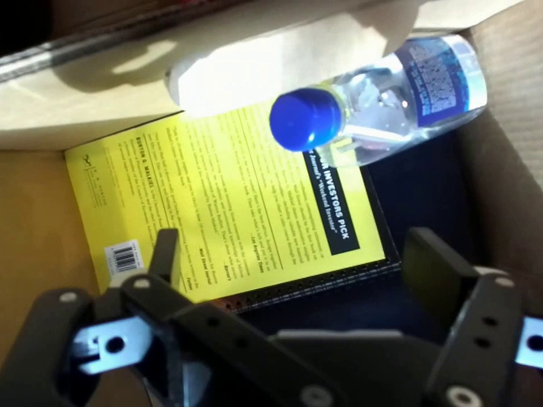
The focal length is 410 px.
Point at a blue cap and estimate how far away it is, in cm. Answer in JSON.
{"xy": [305, 117], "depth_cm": 18.6}
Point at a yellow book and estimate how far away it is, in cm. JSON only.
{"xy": [267, 211], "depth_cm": 29.7}
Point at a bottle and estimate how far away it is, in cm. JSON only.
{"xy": [358, 117], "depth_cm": 20.3}
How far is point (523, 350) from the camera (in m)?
0.115
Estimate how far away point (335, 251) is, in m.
0.290
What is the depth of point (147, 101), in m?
0.214
